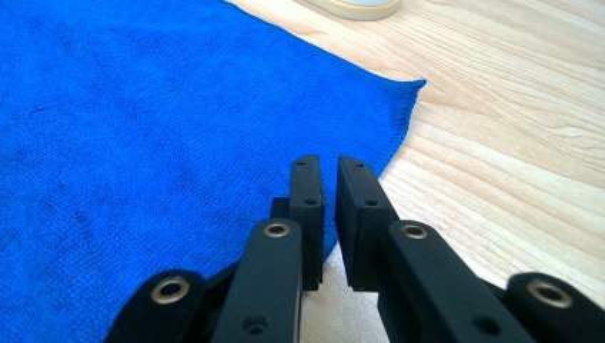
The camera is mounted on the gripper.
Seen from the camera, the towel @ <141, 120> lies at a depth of 16 cm.
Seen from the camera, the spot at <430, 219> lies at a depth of 13 cm.
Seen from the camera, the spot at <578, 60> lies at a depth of 20 cm.
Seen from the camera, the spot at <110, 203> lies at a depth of 13 cm.
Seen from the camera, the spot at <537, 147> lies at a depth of 16 cm.
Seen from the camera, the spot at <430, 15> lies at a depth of 22 cm.
